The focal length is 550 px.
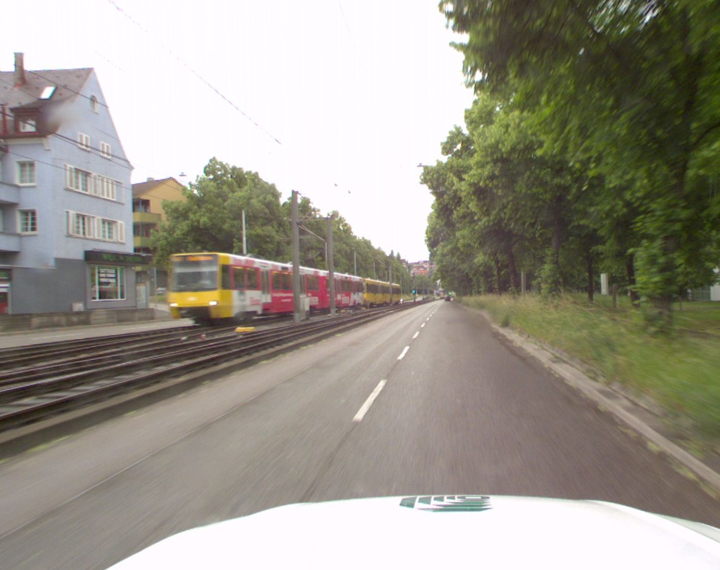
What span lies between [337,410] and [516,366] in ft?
15.8

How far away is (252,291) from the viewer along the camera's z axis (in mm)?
30058

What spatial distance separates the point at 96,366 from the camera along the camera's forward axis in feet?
40.0

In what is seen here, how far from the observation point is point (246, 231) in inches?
2547

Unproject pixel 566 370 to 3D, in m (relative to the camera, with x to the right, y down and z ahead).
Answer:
(3.63, 1.48, 9.18)

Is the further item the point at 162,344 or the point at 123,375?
the point at 162,344

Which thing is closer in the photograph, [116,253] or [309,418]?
[309,418]

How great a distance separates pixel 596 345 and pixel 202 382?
22.0 ft

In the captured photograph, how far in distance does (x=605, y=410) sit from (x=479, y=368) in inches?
157

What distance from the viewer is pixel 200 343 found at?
689 inches

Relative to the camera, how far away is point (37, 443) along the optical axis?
616 cm

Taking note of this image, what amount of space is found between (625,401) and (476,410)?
1.85m

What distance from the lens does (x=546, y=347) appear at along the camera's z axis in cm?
1258

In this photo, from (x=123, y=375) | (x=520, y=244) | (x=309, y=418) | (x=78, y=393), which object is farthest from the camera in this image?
(x=520, y=244)

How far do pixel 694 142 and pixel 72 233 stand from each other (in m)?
39.3

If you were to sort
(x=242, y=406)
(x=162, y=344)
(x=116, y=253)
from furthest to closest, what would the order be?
(x=116, y=253)
(x=162, y=344)
(x=242, y=406)

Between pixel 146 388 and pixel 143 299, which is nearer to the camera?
pixel 146 388

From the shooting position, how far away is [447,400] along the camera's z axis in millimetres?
7493

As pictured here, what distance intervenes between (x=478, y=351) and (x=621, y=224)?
9678 millimetres

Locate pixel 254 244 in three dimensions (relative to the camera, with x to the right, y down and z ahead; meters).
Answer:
(-11.67, -4.65, 66.80)

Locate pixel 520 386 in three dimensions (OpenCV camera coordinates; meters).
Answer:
(2.54, 1.57, 8.35)

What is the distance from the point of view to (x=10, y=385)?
10.3 meters

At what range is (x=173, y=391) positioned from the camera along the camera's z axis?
29.2 ft
